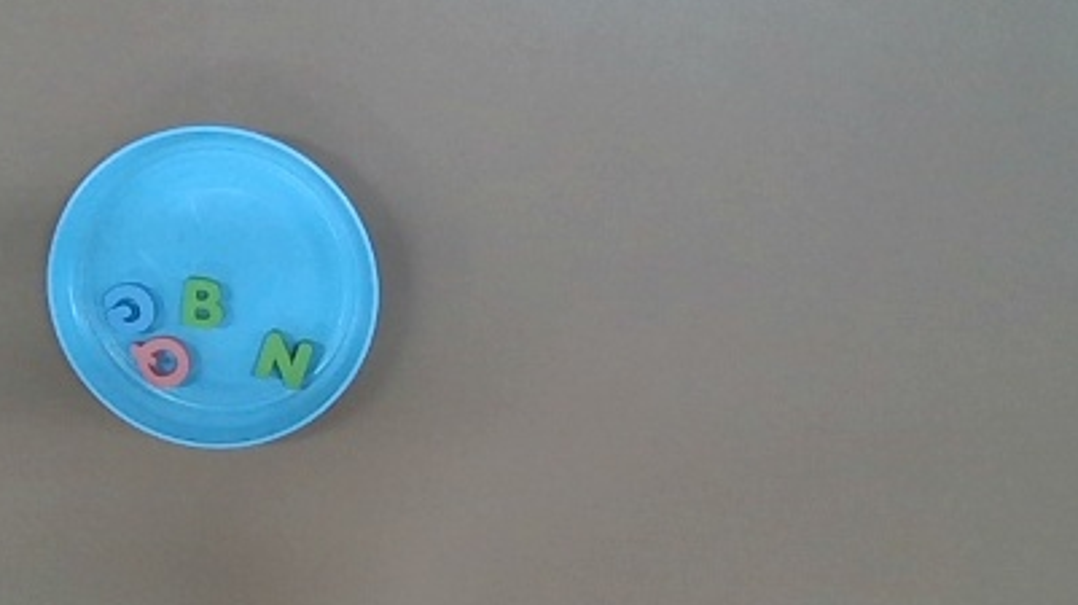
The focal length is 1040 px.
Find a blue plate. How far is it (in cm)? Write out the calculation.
Pixel: (213, 262)
Opposite edges: (49, 287), (377, 287)
Apparent size = 377 − 49 = 328 px
Physical size ≈ 19.7 cm
Distance = focal length × physical size / apparent size = 1040 × 19.7 / 328 = 62.5 cm
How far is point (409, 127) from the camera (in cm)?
62.3
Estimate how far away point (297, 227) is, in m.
0.632
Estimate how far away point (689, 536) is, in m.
0.676
